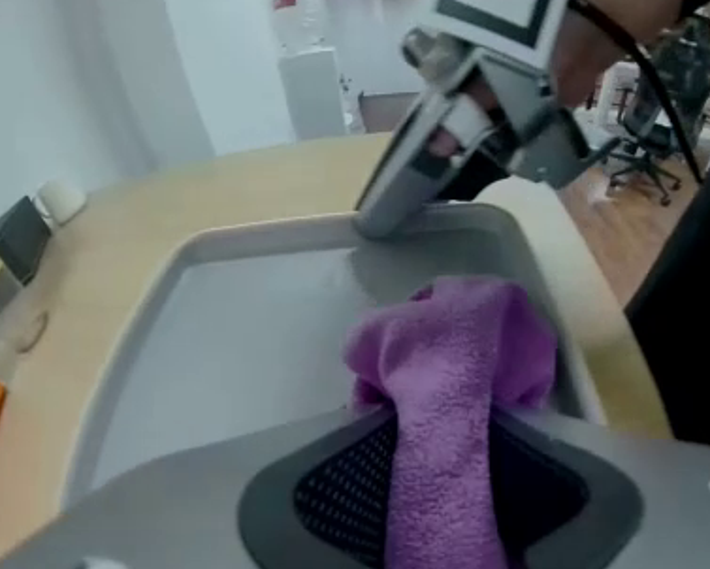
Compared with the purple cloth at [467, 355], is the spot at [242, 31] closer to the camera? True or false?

false

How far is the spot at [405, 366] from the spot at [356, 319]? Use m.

0.064 meters

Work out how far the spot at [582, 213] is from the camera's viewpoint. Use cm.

131.5 centimeters

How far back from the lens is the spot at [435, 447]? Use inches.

3.5 inches

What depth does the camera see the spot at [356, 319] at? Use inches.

6.4 inches

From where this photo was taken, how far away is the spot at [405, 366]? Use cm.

10.3 centimeters

